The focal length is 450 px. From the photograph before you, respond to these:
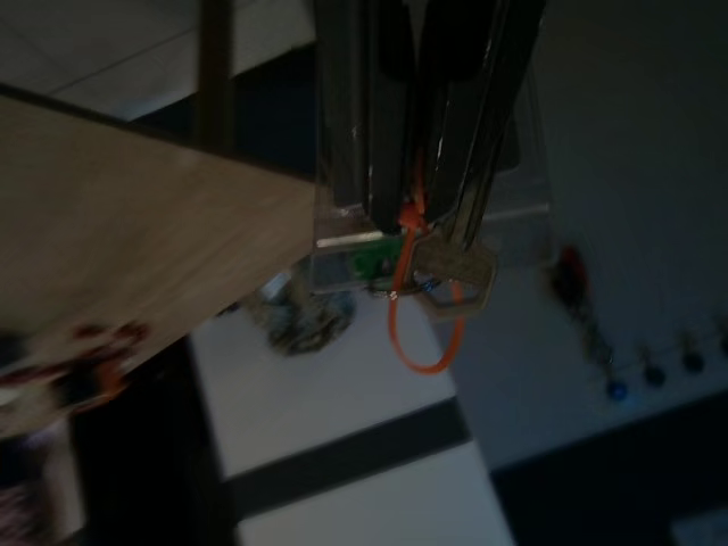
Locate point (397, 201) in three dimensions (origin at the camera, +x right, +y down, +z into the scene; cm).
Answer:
(0.7, -1.6, 8.9)

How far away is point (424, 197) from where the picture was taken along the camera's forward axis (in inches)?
3.44

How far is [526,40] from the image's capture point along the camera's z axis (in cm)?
6.3

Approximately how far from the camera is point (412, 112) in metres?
0.071

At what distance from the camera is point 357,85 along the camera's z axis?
0.068 meters

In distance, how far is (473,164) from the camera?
8.0cm

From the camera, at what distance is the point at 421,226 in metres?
0.094

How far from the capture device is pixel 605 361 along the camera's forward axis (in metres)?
0.529

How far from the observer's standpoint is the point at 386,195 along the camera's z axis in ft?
0.285

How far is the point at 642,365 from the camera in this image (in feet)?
1.703
